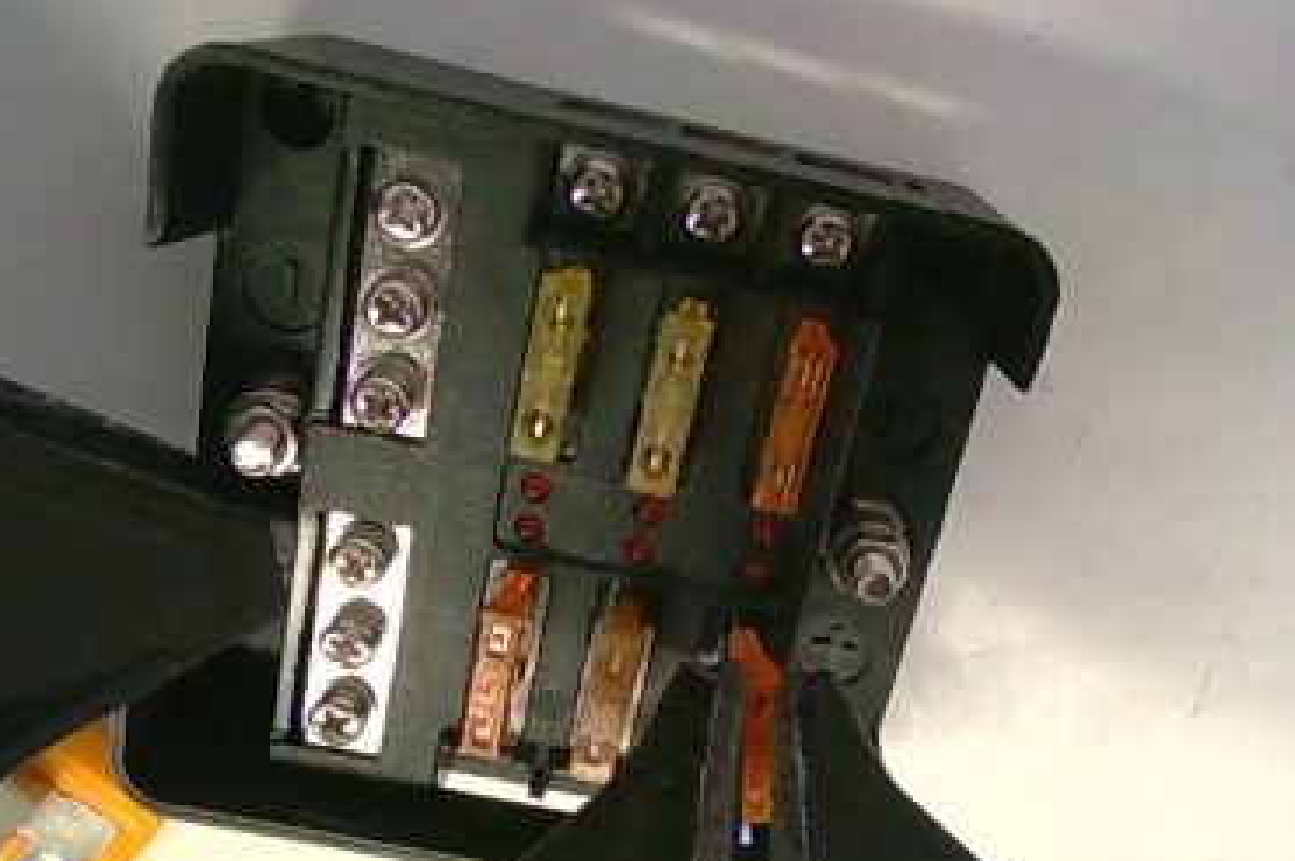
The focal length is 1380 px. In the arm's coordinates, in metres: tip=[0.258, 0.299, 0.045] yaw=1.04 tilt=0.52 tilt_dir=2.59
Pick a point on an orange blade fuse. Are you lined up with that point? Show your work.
Orange blade fuse: at (761, 677)
Spot straight below the gripper: (733, 657)
Gap right in the image ≈ 0.003 m
Gap up in the image ≈ 0.005 m
Image right, in the arm's axes = (cos(yaw), sin(yaw)) = (cos(1.04), sin(1.04)) = (0.506, 0.862)
Image up, in the arm's axes = (-sin(yaw), cos(yaw)) = (-0.862, 0.506)
Move = gap right · image right + gap up · image up = 0.003 · (0.506, 0.862) + 0.005 · (-0.862, 0.506) = (-0.003, 0.005) m
New position = tip + move = (0.258, 0.299) + (-0.003, 0.005) = (0.255, 0.304) m
Distance to move = √((-0.003)² + 0.005²) = 0.006 m
Lined up (within 0.02 m)? 0.006 < 0.02, so yes
